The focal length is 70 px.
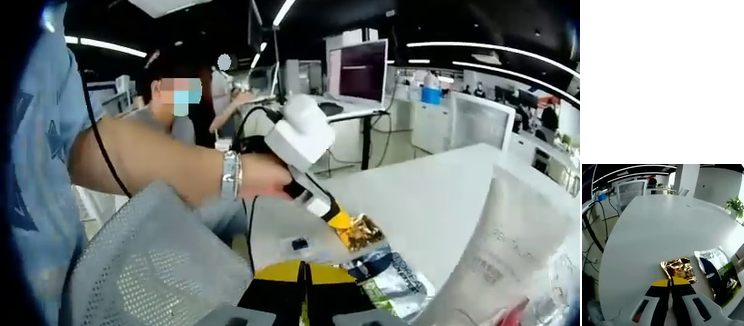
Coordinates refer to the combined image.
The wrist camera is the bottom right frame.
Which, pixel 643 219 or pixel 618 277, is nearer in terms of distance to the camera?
pixel 618 277

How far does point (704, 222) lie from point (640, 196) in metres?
0.796

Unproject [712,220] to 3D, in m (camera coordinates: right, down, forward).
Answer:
(0.277, -0.144, 0.322)

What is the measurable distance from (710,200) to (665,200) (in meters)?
2.897

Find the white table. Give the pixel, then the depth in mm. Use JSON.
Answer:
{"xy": [652, 224], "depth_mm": 239}

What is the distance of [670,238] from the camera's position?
0.645 feet

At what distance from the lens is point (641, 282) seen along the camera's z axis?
116 mm

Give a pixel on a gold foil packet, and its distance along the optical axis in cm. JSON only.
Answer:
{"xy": [678, 269], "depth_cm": 13.0}

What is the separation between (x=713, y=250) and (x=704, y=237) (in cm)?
6.0

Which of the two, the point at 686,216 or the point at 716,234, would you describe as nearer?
the point at 716,234

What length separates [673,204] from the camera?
17.32 inches

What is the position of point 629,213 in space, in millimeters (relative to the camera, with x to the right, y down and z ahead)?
(-177, -164, 319)

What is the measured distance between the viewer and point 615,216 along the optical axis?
1.978 m

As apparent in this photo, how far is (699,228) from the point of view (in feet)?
0.791

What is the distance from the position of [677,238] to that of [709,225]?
198mm

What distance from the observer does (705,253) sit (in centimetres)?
16.1

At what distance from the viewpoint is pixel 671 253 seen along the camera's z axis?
0.529 ft

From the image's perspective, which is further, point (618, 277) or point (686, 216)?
point (686, 216)

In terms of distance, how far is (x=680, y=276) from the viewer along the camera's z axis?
0.392ft
